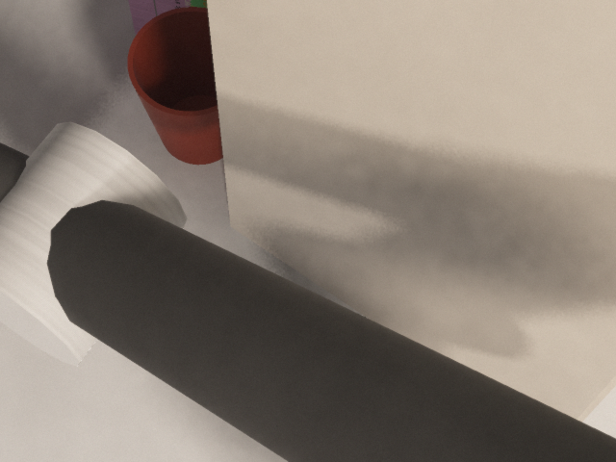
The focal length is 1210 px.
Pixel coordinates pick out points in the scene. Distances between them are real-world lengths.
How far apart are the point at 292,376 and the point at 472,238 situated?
0.14m

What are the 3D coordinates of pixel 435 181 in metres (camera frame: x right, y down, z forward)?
(0.053, -0.021, 0.500)

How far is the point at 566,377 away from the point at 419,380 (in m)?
0.21

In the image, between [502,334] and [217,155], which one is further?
[217,155]

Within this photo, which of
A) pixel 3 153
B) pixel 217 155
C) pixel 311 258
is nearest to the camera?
pixel 3 153

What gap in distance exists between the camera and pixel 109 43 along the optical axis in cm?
76.1

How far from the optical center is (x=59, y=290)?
0.53m

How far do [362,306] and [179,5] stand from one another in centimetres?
20.9

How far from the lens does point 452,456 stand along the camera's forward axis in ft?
1.21

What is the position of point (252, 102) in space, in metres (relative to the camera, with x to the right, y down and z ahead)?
(-0.025, -0.059, 0.551)

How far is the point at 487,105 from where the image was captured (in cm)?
42.7

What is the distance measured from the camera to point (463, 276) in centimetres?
56.1

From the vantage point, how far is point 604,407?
675 millimetres

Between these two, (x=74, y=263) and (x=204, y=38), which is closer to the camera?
(x=74, y=263)

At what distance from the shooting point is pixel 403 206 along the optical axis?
53.9 cm

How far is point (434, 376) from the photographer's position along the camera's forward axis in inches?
15.61

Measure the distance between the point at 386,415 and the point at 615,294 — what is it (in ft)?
0.45

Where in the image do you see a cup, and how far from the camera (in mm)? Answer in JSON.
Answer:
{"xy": [179, 83], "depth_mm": 728}
